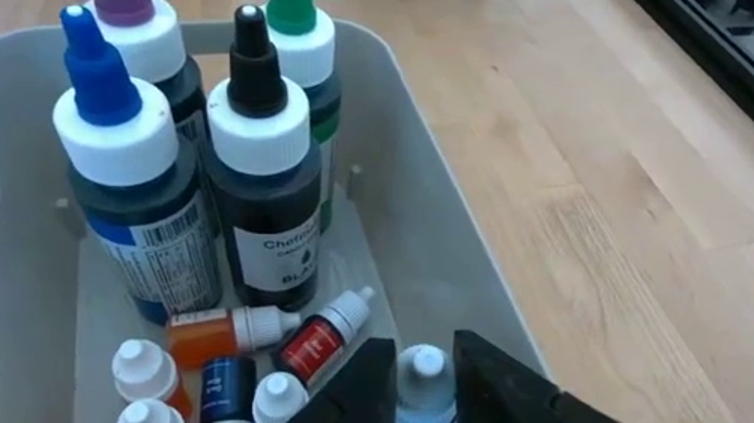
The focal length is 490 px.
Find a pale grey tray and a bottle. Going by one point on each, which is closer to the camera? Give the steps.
Pale grey tray: at (401, 246), depth: about 19.9 cm
Bottle: at (131, 173), depth: about 12.6 cm
Compare the depths: 12.6 < 19.9
Closer: bottle
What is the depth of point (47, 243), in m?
0.18
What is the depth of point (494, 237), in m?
0.25
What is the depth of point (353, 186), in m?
0.23
